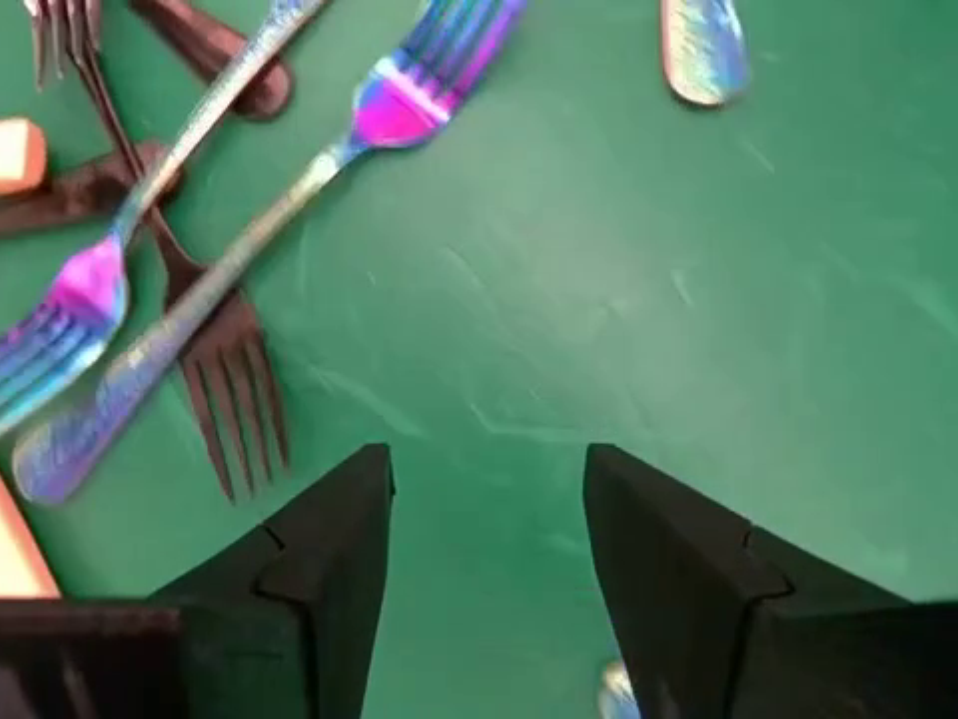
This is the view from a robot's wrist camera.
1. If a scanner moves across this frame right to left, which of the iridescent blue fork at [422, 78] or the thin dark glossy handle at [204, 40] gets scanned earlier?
the iridescent blue fork
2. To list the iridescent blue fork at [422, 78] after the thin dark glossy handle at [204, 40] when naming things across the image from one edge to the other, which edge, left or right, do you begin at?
left
